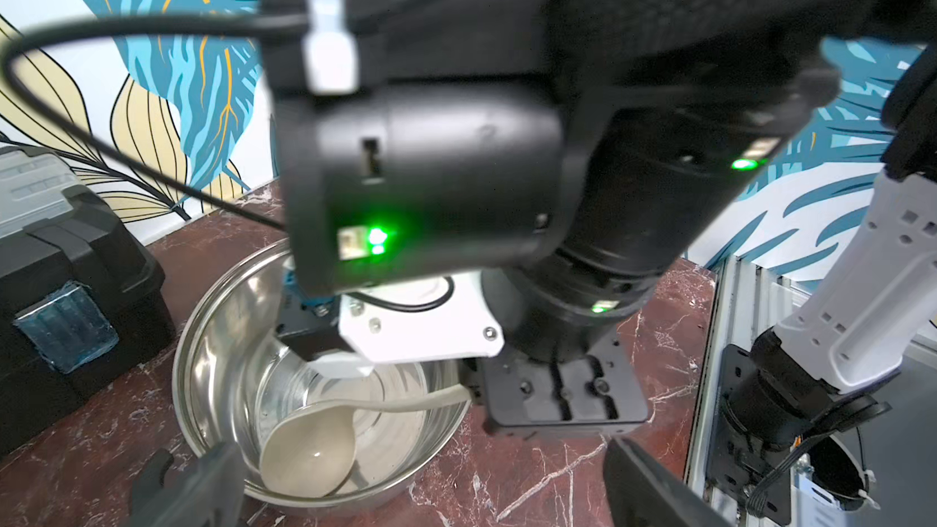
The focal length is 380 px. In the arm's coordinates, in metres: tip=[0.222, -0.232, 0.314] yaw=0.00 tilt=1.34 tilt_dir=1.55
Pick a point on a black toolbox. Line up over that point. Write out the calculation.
Black toolbox: at (26, 306)
Spot straight below the gripper: below the picture
Gap right in the picture: about -0.303 m
Gap up in the picture: about 0.158 m
Picture right, in the arm's axes = (cos(yaw), sin(yaw)) = (cos(0.00), sin(0.00)) = (1.000, 0.000)
Picture up, in the arm's axes = (-sin(yaw), cos(yaw)) = (0.000, 1.000)
Move = gap right * picture right + gap up * picture up = -0.303 * (1.000, 0.000) + 0.158 * (0.000, 1.000) = (-0.303, 0.158) m
Target = tip + move = (0.222, -0.232) + (-0.303, 0.158) = (-0.081, -0.074) m
Distance to move = sqrt((-0.303)^2 + 0.158^2) = 0.342 m
Lined up already (within 0.02 m)? 0.342 >= 0.02, so no
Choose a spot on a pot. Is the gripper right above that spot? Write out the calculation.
Pot: at (242, 381)
Spot straight below the gripper: below the picture
Gap right in the picture: about -0.155 m
Gap up in the picture: about 0.165 m
Picture right, in the arm's axes = (cos(yaw), sin(yaw)) = (cos(0.00), sin(0.00)) = (1.000, 0.000)
Picture up, in the arm's axes = (-sin(yaw), cos(yaw)) = (0.000, 1.000)
Move = gap right * picture right + gap up * picture up = -0.155 * (1.000, 0.000) + 0.165 * (0.000, 1.000) = (-0.155, 0.165) m
Target = tip + move = (0.222, -0.232) + (-0.155, 0.165) = (0.067, -0.067) m
Distance to move = sqrt((-0.155)^2 + 0.165^2) = 0.226 m
Lined up (within 0.02 m)? 0.226 >= 0.02, so no
